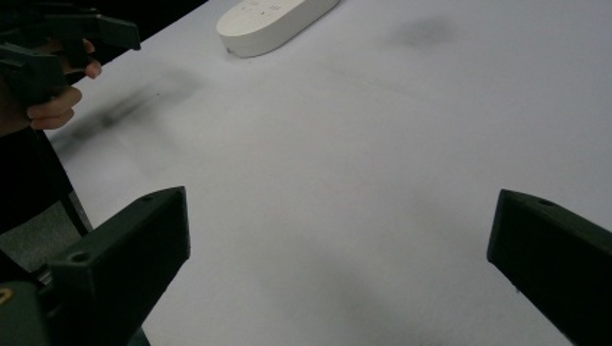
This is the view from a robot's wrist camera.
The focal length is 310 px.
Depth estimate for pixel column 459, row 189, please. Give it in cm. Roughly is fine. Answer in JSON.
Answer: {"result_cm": 20}
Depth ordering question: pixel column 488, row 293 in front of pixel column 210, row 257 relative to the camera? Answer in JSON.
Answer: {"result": true}
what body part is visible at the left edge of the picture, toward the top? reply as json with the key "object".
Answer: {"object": "hand"}
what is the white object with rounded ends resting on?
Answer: a white tabletop
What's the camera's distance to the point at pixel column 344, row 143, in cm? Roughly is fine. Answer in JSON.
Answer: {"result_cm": 25}
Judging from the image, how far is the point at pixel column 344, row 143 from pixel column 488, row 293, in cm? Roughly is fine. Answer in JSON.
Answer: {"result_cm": 14}
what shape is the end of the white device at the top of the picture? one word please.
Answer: rounded
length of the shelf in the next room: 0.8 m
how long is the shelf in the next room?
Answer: 0.8 m
